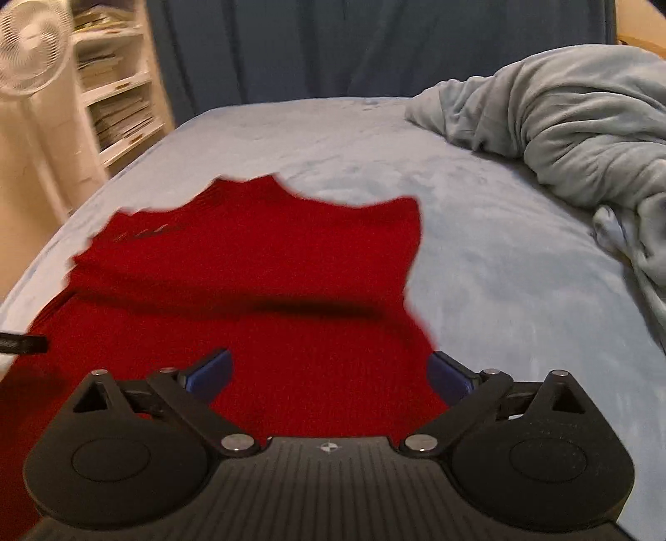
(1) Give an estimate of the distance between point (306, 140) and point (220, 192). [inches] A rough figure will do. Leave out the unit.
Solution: 14
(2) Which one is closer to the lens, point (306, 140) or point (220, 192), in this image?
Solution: point (220, 192)
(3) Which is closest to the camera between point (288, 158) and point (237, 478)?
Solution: point (237, 478)
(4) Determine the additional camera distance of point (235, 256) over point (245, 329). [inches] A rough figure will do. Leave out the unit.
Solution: 2
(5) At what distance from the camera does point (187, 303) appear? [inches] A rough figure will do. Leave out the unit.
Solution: 12
